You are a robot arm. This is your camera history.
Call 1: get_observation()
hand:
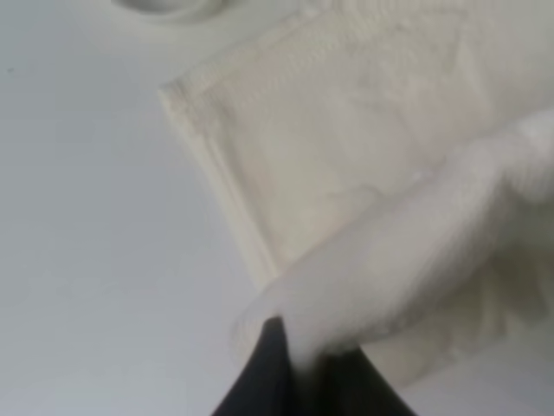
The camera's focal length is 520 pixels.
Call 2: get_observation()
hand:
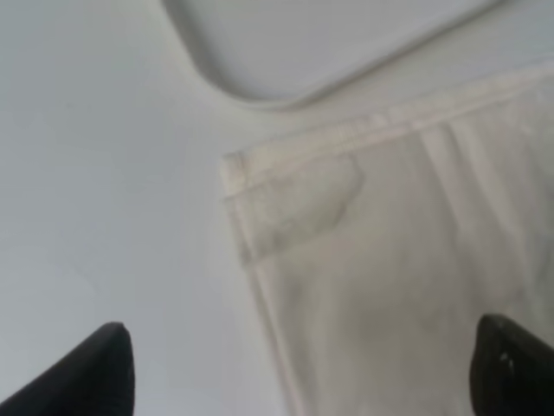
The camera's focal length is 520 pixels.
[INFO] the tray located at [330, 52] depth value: 22 centimeters.
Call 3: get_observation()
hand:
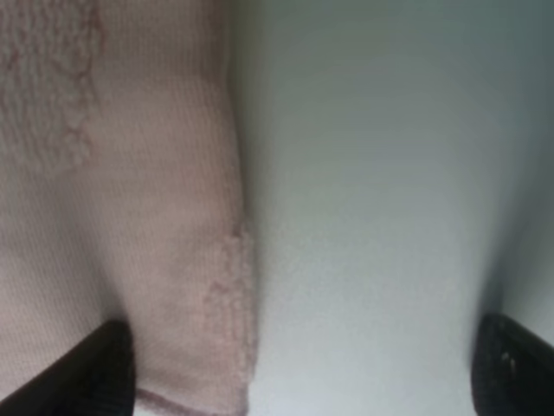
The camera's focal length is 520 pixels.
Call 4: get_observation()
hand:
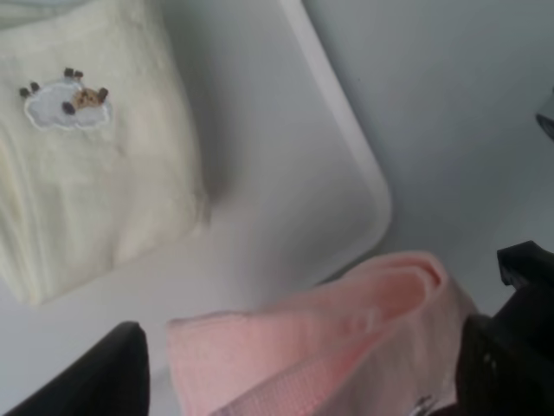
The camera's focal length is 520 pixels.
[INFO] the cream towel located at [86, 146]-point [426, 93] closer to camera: The cream towel located at [86, 146].
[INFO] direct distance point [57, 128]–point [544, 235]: 36 centimeters.
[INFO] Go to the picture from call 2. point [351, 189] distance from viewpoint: 20 centimeters.
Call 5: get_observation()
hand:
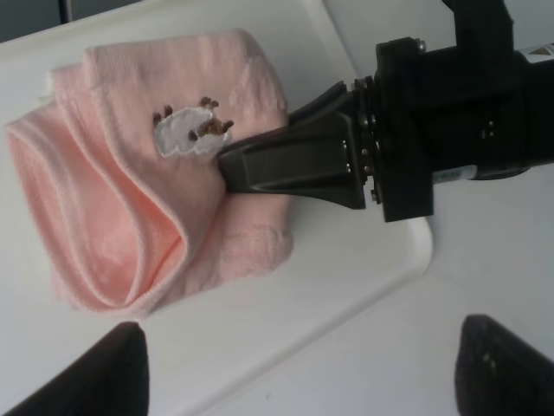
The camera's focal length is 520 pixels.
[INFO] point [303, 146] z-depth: 24 centimeters.
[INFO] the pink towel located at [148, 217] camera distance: 25 centimeters.
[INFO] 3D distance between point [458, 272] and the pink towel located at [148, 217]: 27 centimeters.
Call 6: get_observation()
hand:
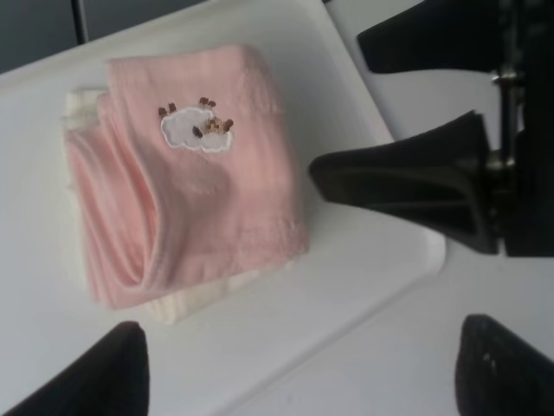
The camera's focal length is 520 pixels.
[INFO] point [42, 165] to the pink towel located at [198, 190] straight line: 13 centimeters.
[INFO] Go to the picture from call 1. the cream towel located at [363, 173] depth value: 20 centimeters.
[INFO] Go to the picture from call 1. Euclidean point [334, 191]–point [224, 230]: 5 centimeters.
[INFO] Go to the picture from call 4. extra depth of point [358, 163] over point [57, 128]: 9 centimeters.
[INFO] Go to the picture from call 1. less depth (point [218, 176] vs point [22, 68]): Point [218, 176].
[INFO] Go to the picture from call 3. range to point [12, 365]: 12 centimeters.
